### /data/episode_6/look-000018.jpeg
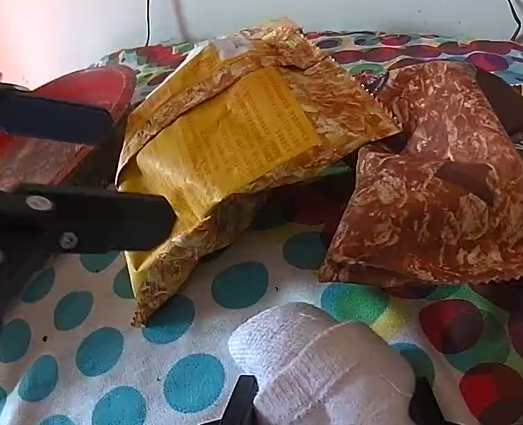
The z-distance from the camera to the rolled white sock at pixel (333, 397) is 90 millimetres.
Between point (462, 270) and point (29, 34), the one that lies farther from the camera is point (29, 34).
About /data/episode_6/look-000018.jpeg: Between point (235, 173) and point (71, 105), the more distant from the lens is point (71, 105).
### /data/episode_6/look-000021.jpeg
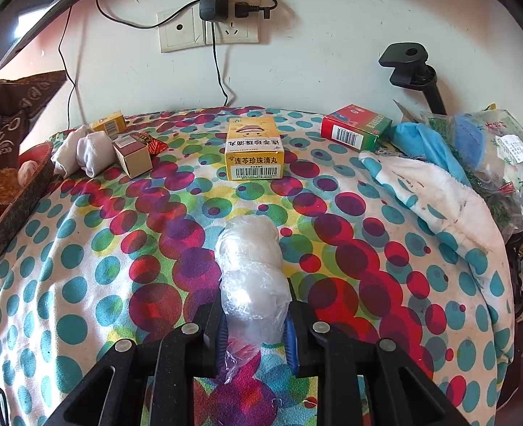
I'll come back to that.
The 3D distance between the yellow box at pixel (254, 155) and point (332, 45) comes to 254 millimetres.
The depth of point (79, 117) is 374 millimetres.
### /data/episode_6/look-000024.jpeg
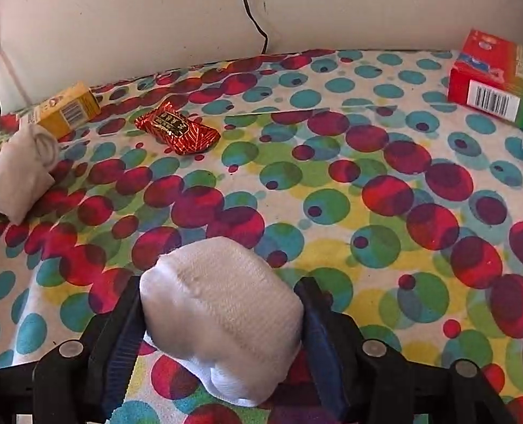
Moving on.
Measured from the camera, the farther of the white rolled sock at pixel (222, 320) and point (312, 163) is point (312, 163).
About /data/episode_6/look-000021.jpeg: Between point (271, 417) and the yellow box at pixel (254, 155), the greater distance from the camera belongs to the yellow box at pixel (254, 155).
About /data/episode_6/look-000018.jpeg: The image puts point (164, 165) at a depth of 159 millimetres.
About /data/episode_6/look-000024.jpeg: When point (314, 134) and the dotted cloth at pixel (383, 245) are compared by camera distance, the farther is point (314, 134).
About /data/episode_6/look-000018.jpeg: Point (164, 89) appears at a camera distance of 176 millimetres.
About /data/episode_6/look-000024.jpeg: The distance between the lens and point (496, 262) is 128 millimetres.
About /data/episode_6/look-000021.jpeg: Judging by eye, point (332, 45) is 261 millimetres from the camera.
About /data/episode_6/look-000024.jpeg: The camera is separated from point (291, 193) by 180 millimetres.
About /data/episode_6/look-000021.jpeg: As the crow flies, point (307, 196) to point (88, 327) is 197 millimetres.
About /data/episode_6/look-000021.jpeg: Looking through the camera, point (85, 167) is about 214 millimetres away.
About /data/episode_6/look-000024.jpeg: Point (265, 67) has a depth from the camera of 287 millimetres.
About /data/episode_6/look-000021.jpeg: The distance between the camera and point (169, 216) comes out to 170 millimetres.
